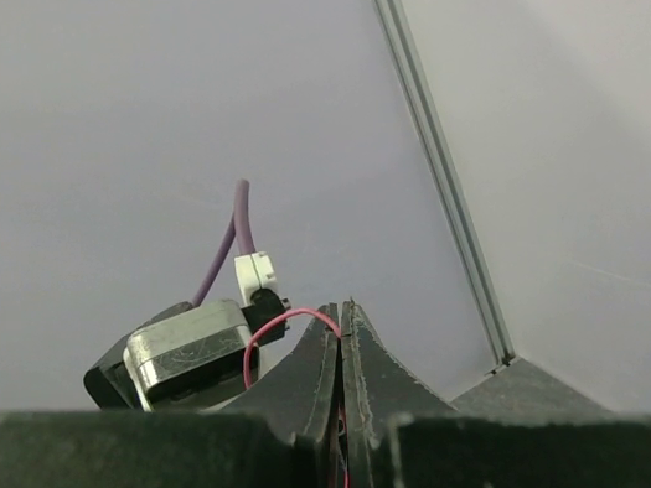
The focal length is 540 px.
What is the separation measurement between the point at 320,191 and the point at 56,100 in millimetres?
378

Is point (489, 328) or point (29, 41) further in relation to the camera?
point (489, 328)

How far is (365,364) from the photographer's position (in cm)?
9.7

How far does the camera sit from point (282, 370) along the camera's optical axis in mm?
94

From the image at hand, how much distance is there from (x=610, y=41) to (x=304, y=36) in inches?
16.99

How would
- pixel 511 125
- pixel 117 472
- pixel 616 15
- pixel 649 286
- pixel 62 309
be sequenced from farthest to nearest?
pixel 62 309 > pixel 511 125 > pixel 649 286 > pixel 616 15 > pixel 117 472

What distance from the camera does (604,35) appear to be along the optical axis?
19.07 inches

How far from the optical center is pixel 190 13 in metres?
0.732

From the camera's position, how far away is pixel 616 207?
0.562 meters

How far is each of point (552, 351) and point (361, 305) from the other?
1.017ft

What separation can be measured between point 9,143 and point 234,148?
28.8cm

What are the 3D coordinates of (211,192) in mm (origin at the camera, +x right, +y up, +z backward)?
(-165, 74, -786)

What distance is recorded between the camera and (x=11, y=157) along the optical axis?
708mm

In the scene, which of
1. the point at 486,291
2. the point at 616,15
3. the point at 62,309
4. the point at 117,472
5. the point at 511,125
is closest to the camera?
the point at 117,472

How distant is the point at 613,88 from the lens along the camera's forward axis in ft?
1.646

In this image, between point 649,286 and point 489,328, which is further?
point 489,328

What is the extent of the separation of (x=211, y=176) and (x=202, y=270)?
0.140 meters

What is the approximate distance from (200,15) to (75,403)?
581 mm

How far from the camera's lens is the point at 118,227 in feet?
2.494

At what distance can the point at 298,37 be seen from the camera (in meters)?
0.776

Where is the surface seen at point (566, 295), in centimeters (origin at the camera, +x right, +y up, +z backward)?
(33.1, -7.1, -72.1)

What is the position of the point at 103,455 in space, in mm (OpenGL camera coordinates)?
(-13, -13, -33)

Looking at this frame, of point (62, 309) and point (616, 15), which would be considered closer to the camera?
point (616, 15)
